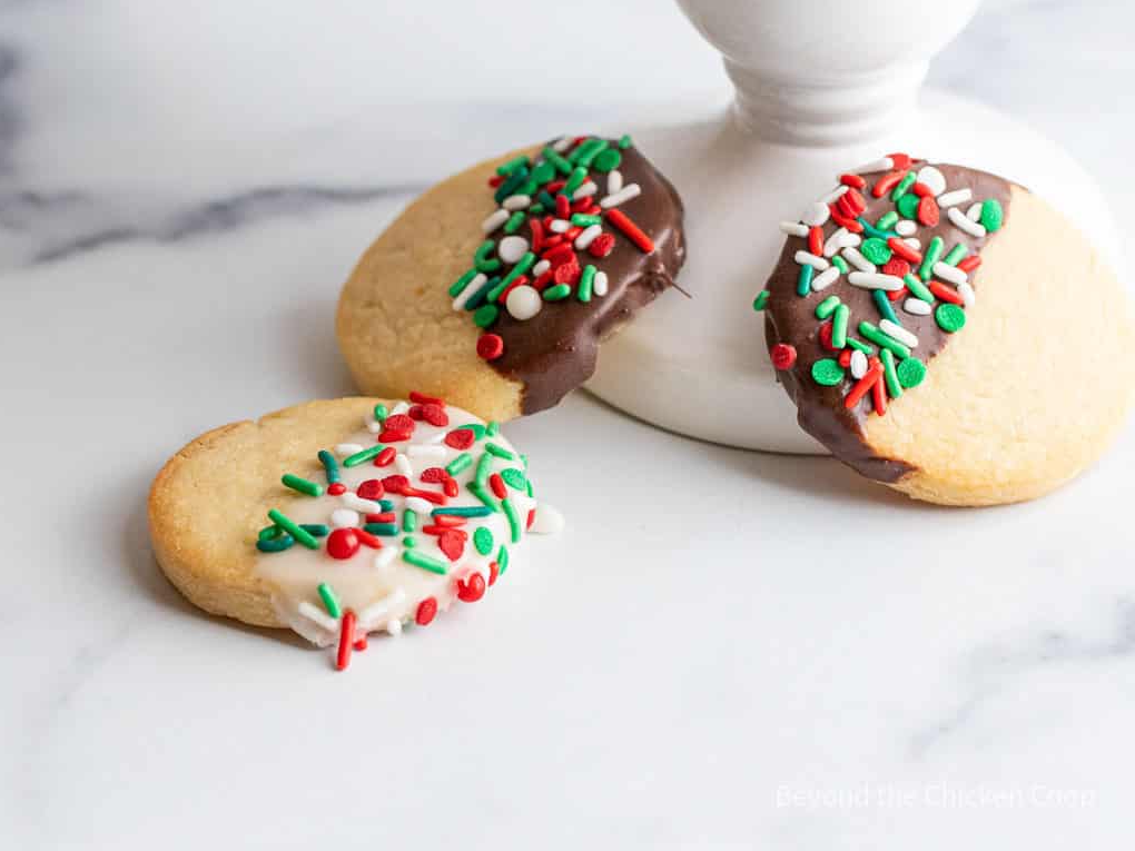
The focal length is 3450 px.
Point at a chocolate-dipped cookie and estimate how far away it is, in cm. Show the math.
Location: (513, 276)
Edges: (349, 366), (673, 187)
Size in the image = sqrt((673 - 349)^2 + (366 - 187)^2) = 370 px
Real size ≈ 6.0 cm
Distance from the camera = focal length * real size / size in the image = 3450 * 6.0 / 370 = 55.9 cm
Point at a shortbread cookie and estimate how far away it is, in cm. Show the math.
Location: (345, 518)
Edges: (153, 534), (553, 511)
Size in the image = sqrt((553 - 153)^2 + (534 - 511)^2) = 401 px
Real size ≈ 6.2 cm
Distance from the camera = focal length * real size / size in the image = 3450 * 6.2 / 401 = 53.3 cm
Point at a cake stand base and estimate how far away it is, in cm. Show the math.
Location: (743, 245)
Edges: (588, 385), (1008, 117)
Size in the image = sqrt((1008 - 588)^2 + (385 - 117)^2) = 498 px
Real size ≈ 8.2 cm
Distance from the camera = focal length * real size / size in the image = 3450 * 8.2 / 498 = 56.8 cm
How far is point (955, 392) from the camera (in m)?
0.538
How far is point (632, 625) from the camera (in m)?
0.530
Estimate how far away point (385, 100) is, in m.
0.660
